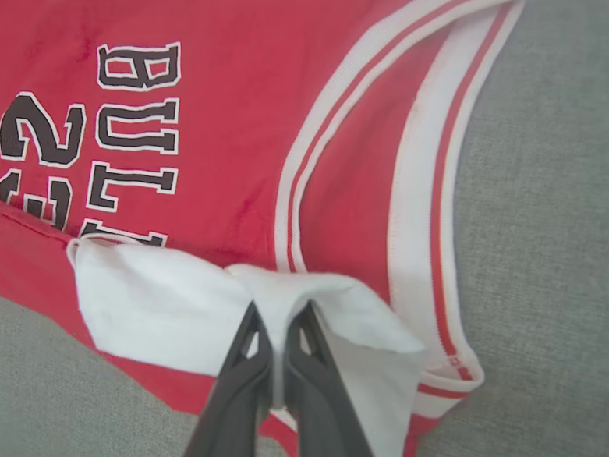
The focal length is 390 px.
- Report the depth value at pixel 465,61. Report lengths in cm. A rough figure will do.
= 17
- Report the depth value at pixel 15,104. Report lengths in cm. A rough figure will do.
= 25
- Report the depth value at pixel 173,51. Report lengths in cm. A rough figure will do.
= 22
- Report the depth value at pixel 188,408. Report lengths in cm. A rough figure will do.
= 17
- Report the depth value at pixel 26,97. Report lengths in cm. A rough figure will do.
= 25
- Report the depth value at pixel 40,171. Report lengths in cm. A rough figure will do.
= 24
- Length of the straight line joining pixel 40,171 and pixel 15,104? Report lengths in cm. A rough figure will do.
= 6
